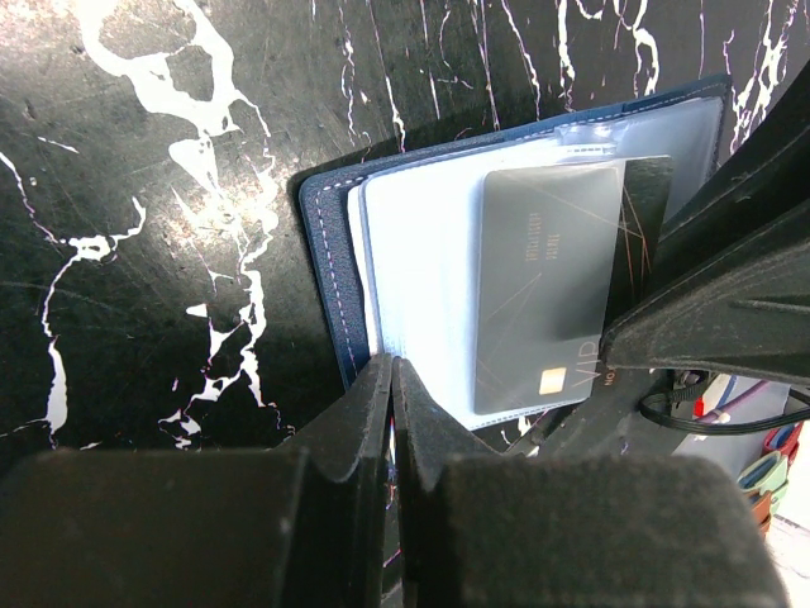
Am I, at my fingertips, closer than 40mm to the black VIP card located at (566,227)? Return JSON.
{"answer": false}

